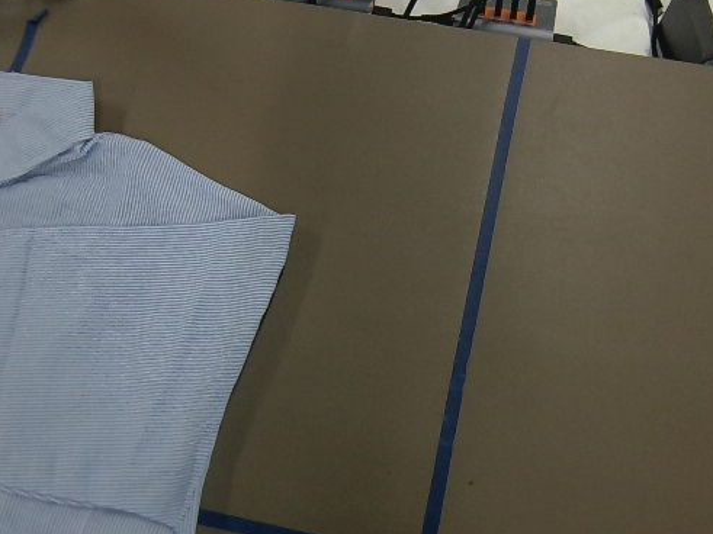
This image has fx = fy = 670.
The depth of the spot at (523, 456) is 44.1 cm.
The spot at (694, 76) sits 50.7 cm from the camera.
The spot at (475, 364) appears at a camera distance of 46.1 cm.
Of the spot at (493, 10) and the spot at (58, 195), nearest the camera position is the spot at (58, 195).
